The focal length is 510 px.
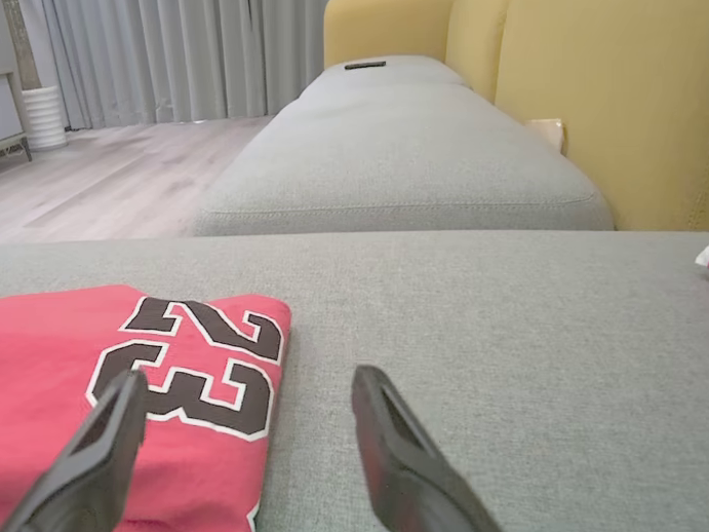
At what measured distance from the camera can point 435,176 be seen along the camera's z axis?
0.726 meters

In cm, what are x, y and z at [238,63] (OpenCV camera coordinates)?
(-83.8, -145.1, 376.9)

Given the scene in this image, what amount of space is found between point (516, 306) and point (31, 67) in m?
3.820

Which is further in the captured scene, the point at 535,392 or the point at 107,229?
the point at 107,229

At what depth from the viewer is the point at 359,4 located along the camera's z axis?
2798 mm

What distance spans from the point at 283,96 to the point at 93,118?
153.7cm

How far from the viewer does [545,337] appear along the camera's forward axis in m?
0.294

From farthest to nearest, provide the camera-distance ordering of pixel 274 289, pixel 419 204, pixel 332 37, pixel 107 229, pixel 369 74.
pixel 332 37 → pixel 369 74 → pixel 107 229 → pixel 419 204 → pixel 274 289

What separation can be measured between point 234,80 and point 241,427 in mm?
3987

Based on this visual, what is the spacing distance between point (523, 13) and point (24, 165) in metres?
2.724

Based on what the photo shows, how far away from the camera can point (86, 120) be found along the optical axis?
390.2cm

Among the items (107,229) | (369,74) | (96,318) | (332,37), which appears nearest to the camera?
(96,318)

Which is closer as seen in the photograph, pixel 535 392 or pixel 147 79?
pixel 535 392

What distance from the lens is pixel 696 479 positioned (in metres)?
0.211

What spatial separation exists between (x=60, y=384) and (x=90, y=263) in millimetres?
249

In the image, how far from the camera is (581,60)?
95.4 cm

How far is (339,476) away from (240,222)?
0.529 m

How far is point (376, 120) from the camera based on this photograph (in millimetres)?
1016

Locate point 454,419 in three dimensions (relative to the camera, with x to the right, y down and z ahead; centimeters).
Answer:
(4.4, 6.9, 23.3)

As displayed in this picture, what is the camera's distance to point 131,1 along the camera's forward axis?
3.602 metres

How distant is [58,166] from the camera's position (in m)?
2.676

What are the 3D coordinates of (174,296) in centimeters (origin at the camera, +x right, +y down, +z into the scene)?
(-12.3, 1.9, 33.5)

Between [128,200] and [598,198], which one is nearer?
[598,198]
